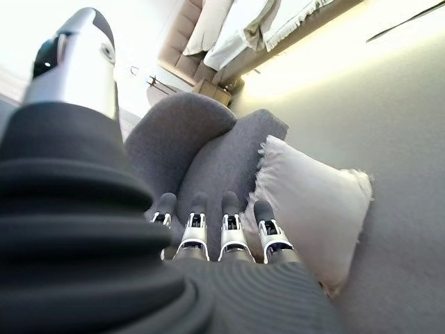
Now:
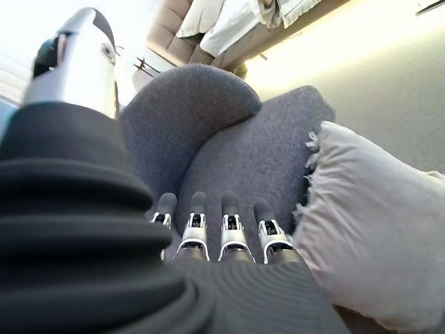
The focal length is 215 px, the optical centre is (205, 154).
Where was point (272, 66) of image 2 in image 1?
[264, 80]
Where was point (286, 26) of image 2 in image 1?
[268, 50]
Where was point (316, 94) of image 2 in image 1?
[267, 115]
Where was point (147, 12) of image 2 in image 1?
[158, 35]
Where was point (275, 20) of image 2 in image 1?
[260, 44]
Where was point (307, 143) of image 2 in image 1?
[259, 150]
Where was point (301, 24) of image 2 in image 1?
[281, 47]
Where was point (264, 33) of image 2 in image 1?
[253, 54]
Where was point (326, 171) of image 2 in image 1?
[265, 169]
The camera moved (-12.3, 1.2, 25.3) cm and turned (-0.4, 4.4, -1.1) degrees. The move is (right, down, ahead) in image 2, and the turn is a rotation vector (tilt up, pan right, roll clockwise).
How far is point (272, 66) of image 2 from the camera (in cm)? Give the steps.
Same point in image 1: (264, 80)
Lens distortion: small
Corrected for the turn = (264, 80) rotated by (0.4, -4.4, 1.1) degrees = (248, 81)
Shift in x = 248 - 272 = -24 px
Pixels from centre = 248 - 205 = 43 px
Depth = (focal length · move right - pixels from centre · move ahead) / shift = (215 · (-12.3) - 43 · 25.3) / (-24) = (-2644.5 - 1087.9) / (-24) = -3732.4 / (-24) = 155.5 cm
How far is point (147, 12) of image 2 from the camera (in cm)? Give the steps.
Same point in image 1: (158, 35)
Lens distortion: small
Corrected for the turn = (158, 35) rotated by (0.4, -4.4, 1.1) degrees = (143, 30)
Shift in y = 30 - 12 = 18 px
Pixels from centre = 30 - 154 = -124 px
Depth = (focal length · move down - pixels from centre · move ahead) / shift = (215 · 1.2 - (-124) · 25.3) / 18 = (258 - (-3137.2)) / 18 = 3395.2 / 18 = 188.6 cm
